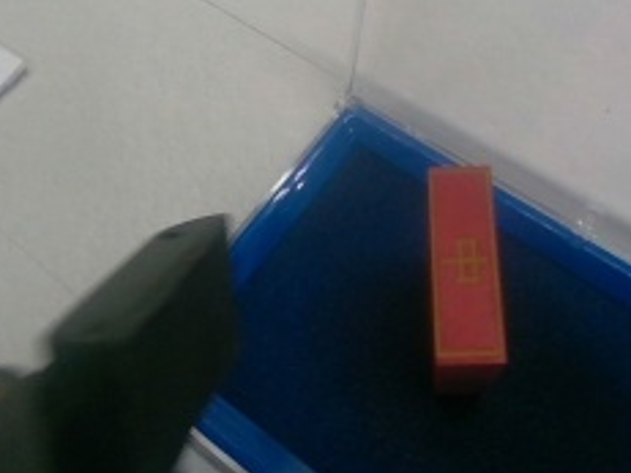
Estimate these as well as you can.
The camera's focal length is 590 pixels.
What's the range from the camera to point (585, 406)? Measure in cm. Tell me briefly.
About 11.7 cm from the camera.
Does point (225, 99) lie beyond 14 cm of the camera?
Yes.
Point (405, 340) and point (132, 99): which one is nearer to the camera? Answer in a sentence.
It's point (405, 340).
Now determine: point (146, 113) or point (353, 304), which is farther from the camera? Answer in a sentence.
Point (146, 113) is more distant.
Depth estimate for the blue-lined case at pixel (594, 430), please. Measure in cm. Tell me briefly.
Roughly 11.5 cm.
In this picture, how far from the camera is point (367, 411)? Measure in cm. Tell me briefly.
Somewhere near 12.5 cm.
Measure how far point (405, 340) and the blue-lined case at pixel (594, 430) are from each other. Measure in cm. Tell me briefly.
Approximately 4.3 cm.
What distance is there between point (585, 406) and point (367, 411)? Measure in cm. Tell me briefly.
Around 4.5 cm.
